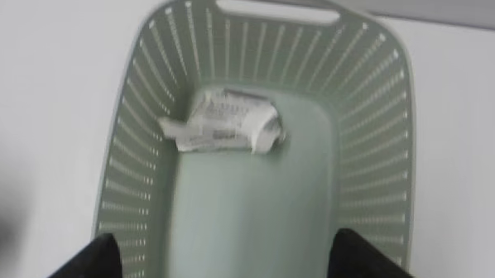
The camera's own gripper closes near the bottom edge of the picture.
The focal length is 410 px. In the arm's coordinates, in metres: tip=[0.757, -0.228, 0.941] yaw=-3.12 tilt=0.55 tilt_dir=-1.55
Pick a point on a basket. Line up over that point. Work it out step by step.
Basket: pixel (223, 233)
Where the gripper would land: (224, 245)
Gap right in the picture ≈ -0.001 m
Gap up in the picture ≈ 0.007 m
Picture right, in the arm's axes = (cos(yaw), sin(yaw)) = (cos(-3.12), sin(-3.12)) = (-1.000, -0.022)
Picture up, in the arm's axes = (-sin(yaw), cos(yaw)) = (0.022, -1.000)
Move = gap right × picture right + gap up × picture up = -0.001 × (-1.000, -0.022) + 0.007 × (0.022, -1.000) = (0.001, -0.007) m
Target = tip + move = (0.757, -0.228) + (0.001, -0.007) = (0.758, -0.235) m
Distance to move = √(0.001² + (-0.007)²) = 0.007 m
Lined up to begin with (within 0.02 m)? 0.007 < 0.02, so yes
